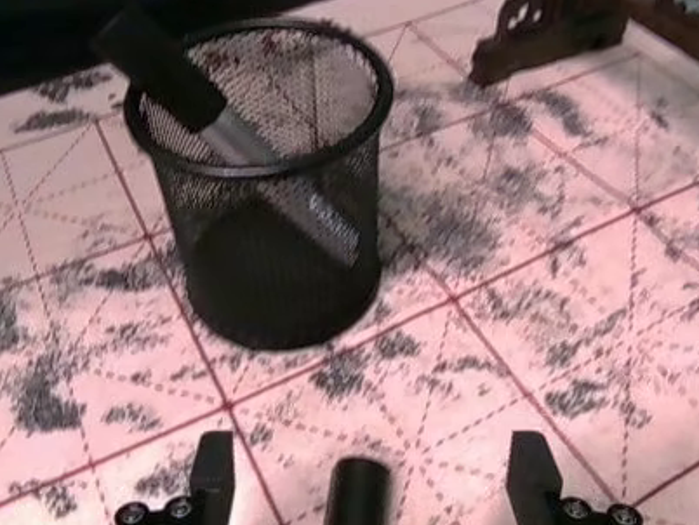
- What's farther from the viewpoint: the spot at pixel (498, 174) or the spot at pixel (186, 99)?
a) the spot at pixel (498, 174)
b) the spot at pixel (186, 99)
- a)
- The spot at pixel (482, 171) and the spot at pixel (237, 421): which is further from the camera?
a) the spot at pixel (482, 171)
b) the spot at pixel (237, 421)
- a)
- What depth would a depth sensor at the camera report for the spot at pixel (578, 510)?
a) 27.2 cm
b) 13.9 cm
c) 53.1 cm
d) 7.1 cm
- b)
